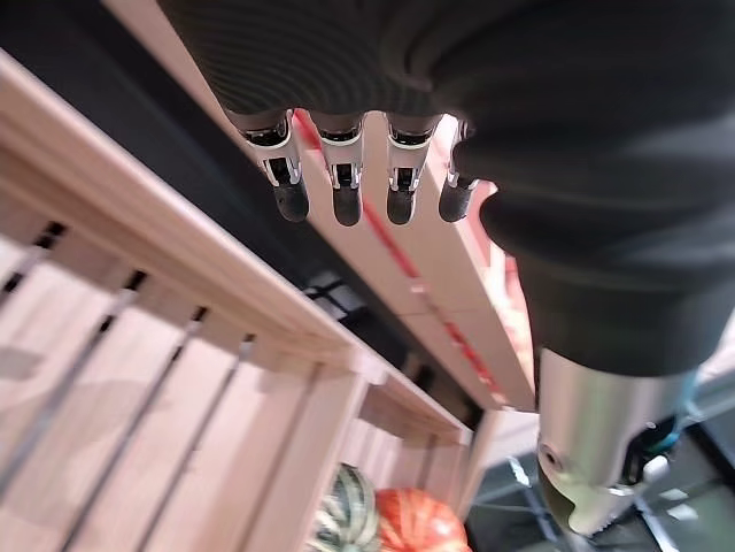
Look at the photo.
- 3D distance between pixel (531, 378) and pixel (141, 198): 59.9 cm
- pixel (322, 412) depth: 45.0 cm
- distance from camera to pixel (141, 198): 29.0 cm
